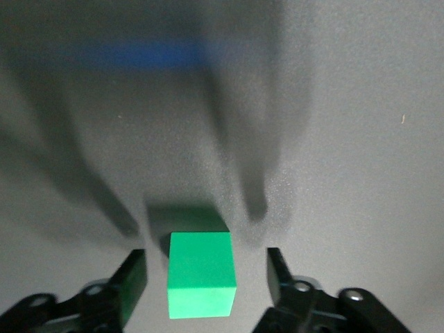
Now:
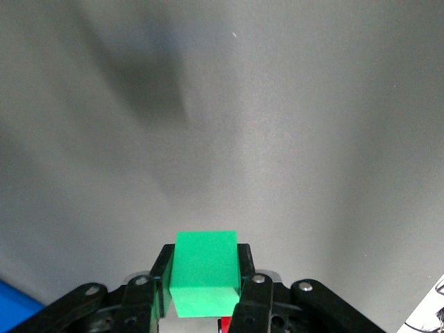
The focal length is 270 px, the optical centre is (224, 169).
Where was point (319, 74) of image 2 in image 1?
out of view
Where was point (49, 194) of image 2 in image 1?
out of view
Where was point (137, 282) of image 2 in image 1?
on the gripper
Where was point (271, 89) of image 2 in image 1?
out of view
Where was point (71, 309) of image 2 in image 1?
on the gripper
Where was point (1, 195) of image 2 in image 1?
out of view
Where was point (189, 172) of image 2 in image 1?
out of view
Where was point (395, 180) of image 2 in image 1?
out of view
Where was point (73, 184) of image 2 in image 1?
out of view
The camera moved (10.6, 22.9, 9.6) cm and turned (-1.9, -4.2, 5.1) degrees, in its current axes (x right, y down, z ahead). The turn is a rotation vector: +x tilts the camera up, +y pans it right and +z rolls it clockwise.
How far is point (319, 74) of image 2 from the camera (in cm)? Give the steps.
Same point in image 1: out of view, so can't triangulate
Estimated depth: about 19.3 cm
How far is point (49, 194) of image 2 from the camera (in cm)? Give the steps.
Same point in image 1: out of view, so can't triangulate
Estimated depth: about 24.7 cm
